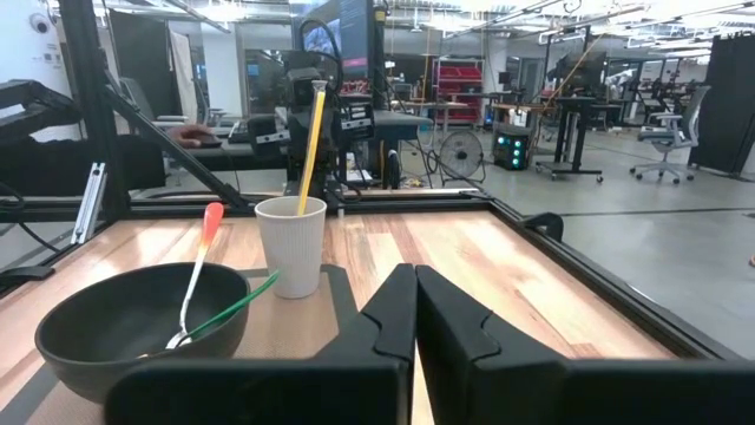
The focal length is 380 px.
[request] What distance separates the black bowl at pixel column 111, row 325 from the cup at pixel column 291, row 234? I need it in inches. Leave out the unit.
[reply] 7.1
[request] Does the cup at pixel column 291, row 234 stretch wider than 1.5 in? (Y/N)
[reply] Y
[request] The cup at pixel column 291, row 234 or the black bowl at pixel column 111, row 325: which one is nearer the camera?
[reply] black bowl
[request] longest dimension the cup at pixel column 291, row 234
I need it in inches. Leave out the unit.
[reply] 4.9
